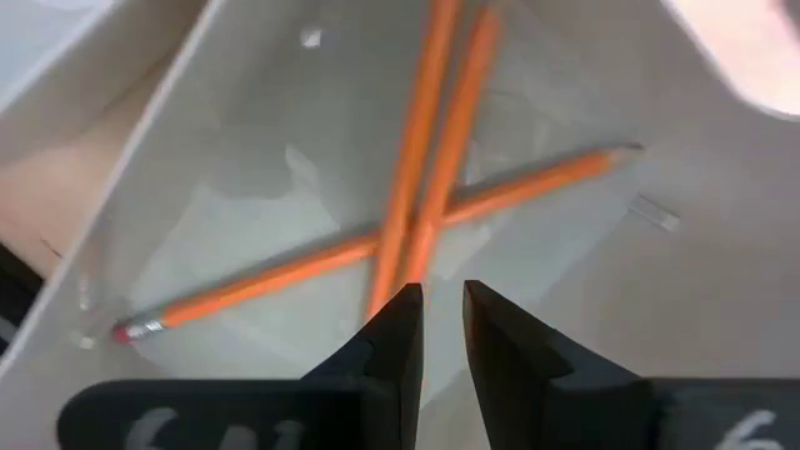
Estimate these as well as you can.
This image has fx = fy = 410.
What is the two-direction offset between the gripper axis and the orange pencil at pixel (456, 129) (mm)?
right: 7 millimeters, up: 41 millimeters
